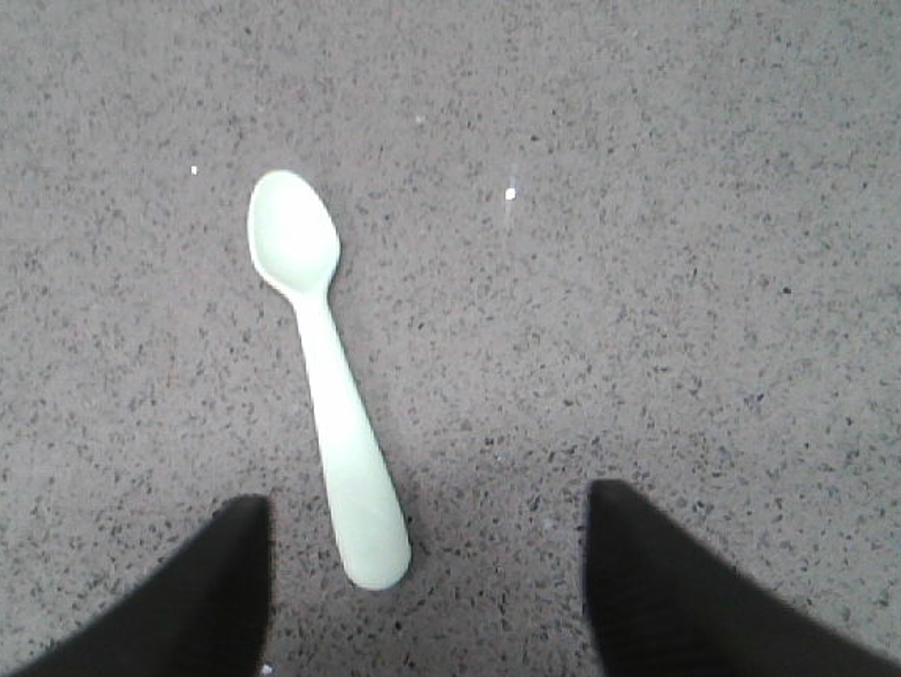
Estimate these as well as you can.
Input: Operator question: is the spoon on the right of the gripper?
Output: No.
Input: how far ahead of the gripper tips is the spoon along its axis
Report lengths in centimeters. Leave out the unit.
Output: 19.0
